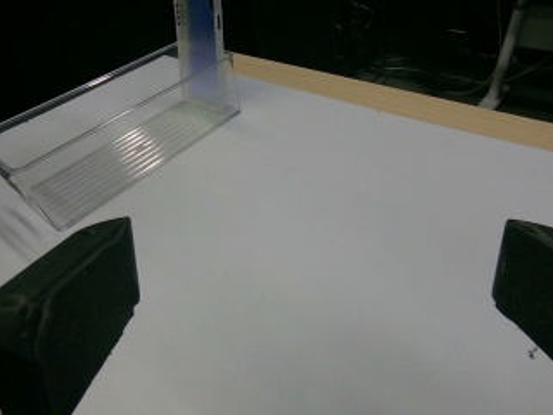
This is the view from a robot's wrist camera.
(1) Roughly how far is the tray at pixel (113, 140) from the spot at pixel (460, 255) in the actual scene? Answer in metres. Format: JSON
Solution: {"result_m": 0.359}
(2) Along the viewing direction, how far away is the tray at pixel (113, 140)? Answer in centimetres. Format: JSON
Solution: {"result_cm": 41.0}
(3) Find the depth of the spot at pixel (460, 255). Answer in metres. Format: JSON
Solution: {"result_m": 0.282}
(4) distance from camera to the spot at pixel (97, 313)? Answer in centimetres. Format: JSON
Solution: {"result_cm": 7.2}
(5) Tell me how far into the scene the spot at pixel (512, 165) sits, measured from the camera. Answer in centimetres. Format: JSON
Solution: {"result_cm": 34.5}
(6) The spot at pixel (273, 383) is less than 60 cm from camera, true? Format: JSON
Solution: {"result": true}
